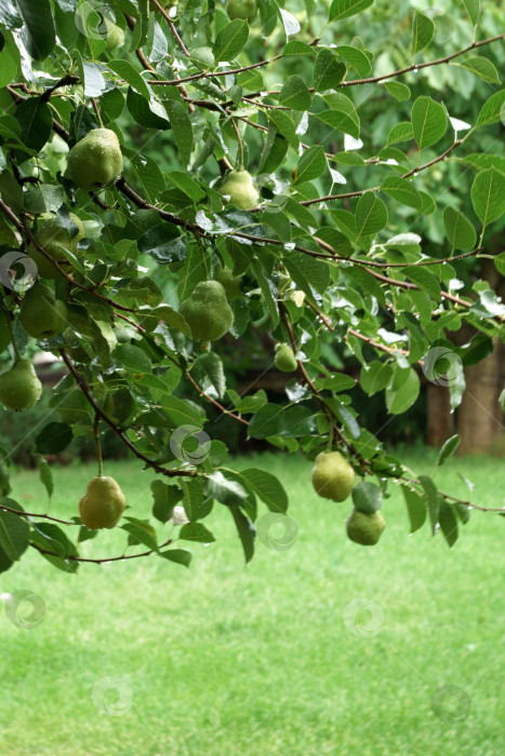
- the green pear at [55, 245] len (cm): 6
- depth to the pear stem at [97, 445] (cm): 140
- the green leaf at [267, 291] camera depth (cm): 120
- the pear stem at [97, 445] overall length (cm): 7
